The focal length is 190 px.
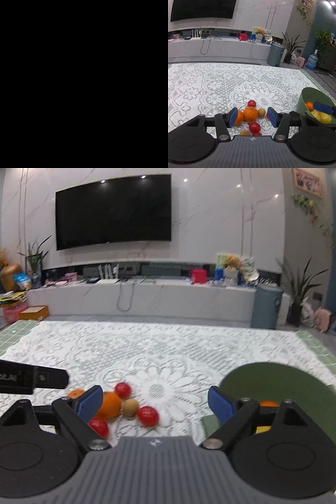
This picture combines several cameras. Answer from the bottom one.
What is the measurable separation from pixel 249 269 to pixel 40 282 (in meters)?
2.31

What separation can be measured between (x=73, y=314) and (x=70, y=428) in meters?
2.02

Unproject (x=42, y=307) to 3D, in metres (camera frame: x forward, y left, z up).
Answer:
(1.741, 1.322, 0.309)

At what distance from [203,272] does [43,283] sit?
1818mm

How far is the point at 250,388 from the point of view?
0.27 metres

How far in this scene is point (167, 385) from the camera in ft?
1.14

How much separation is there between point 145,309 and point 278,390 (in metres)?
1.59

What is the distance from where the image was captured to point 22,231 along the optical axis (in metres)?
1.64

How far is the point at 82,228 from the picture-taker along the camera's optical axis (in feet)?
5.29

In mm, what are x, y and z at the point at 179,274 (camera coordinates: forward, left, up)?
(1922, -118, 625)

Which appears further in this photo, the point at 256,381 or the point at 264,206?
the point at 264,206

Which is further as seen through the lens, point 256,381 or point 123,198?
point 123,198

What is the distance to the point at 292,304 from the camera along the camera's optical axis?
67.65 inches

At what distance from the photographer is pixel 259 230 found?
1.61 m

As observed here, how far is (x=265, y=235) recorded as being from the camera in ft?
5.33

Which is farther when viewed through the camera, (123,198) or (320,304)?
(320,304)

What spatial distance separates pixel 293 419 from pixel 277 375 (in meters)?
0.23

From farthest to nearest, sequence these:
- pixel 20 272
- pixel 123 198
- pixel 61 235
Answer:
pixel 20 272
pixel 61 235
pixel 123 198

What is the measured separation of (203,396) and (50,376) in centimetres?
25.4

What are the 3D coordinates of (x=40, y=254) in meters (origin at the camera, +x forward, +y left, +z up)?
(1.736, 1.428, 0.952)

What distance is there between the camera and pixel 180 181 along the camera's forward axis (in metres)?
1.44

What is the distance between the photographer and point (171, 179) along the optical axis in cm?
144.0

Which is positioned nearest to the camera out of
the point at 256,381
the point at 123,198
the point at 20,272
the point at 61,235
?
the point at 256,381
